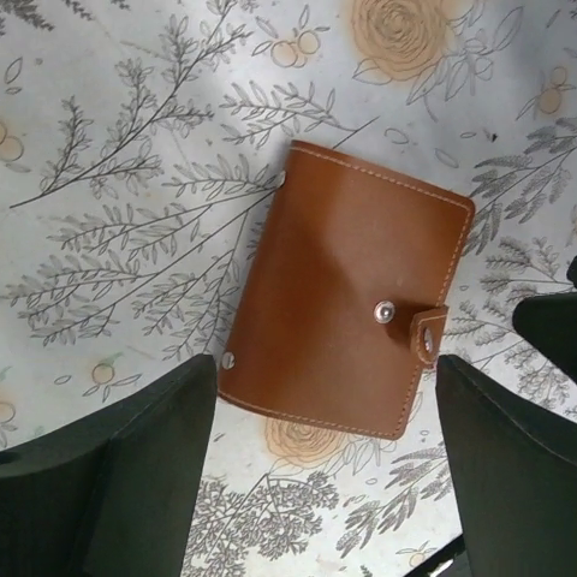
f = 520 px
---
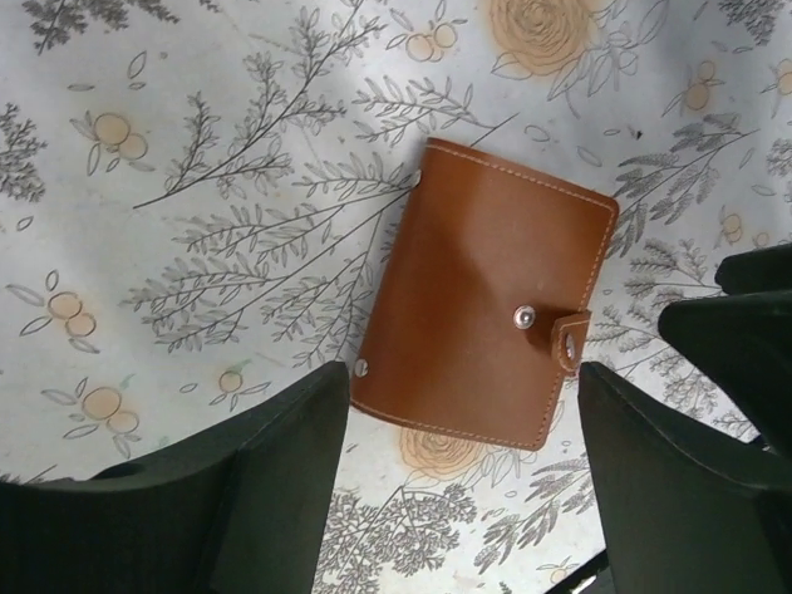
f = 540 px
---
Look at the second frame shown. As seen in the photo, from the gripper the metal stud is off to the right.
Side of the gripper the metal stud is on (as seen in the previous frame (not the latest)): right
